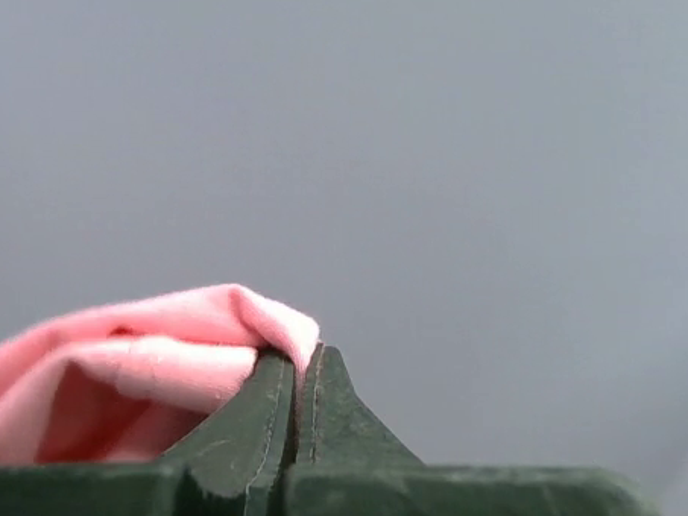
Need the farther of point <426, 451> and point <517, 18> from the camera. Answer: The farther one is point <426, 451>.
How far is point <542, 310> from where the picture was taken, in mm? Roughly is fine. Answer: The depth is 696 millimeters.
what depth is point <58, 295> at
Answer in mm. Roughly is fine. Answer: About 585 millimeters.
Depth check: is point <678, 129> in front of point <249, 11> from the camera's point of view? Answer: No.
